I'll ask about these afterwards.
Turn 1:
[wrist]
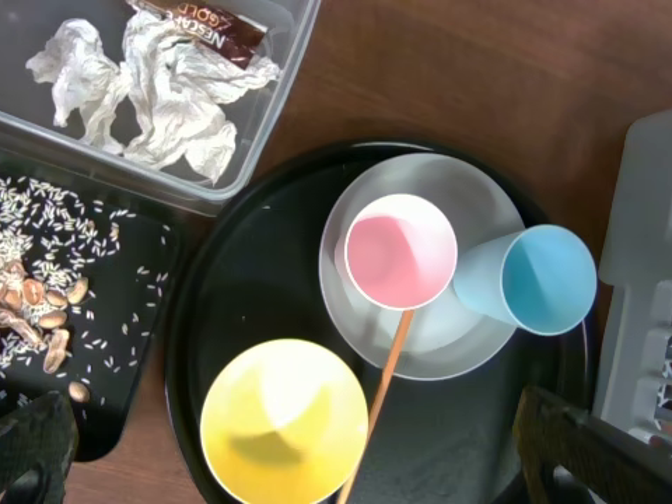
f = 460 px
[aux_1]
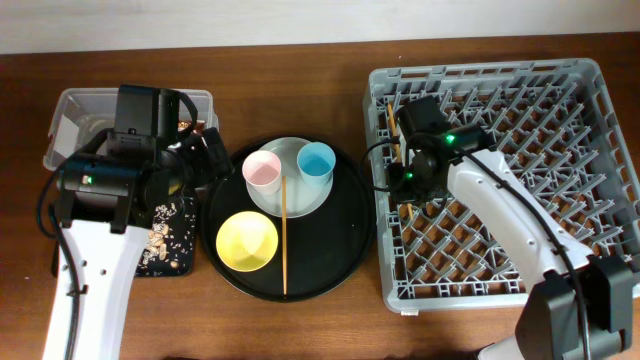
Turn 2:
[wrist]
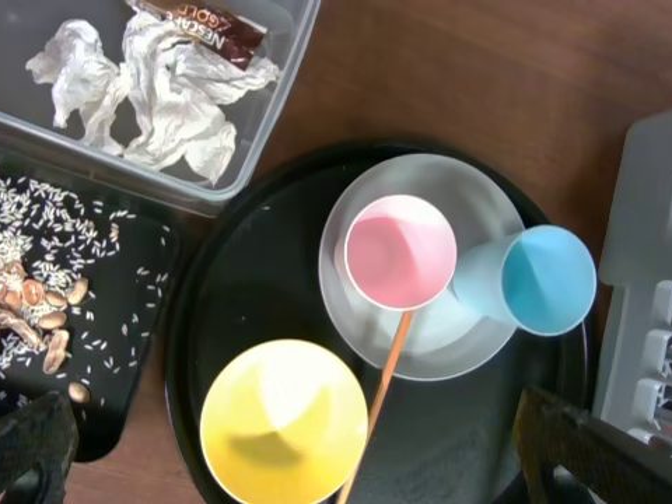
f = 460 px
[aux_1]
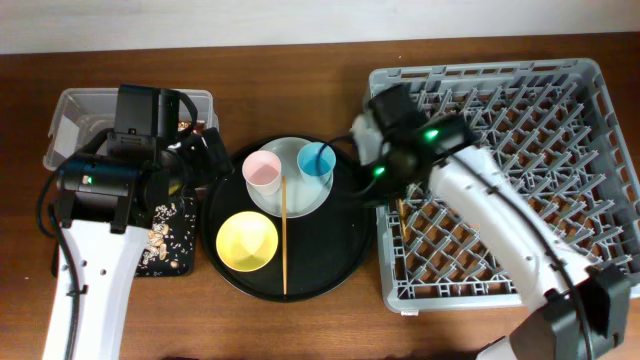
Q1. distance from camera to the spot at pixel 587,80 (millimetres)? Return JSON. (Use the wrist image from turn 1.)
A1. {"answer_mm": 460}

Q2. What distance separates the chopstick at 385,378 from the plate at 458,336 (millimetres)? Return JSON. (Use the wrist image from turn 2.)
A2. {"answer_mm": 82}

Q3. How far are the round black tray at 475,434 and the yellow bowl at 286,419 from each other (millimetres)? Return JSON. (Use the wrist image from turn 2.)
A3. {"answer_mm": 168}

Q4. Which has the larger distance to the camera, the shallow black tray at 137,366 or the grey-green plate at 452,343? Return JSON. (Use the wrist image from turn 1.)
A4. {"answer": "grey-green plate"}

